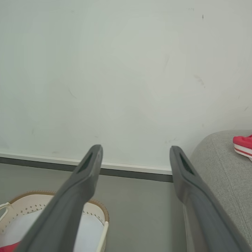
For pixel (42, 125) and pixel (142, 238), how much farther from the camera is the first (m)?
around 0.20 m
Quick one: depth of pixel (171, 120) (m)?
around 0.59 m
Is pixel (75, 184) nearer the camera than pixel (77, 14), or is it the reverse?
pixel (75, 184)
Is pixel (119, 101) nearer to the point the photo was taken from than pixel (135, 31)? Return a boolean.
false
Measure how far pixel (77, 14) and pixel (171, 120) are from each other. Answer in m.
around 0.43 m
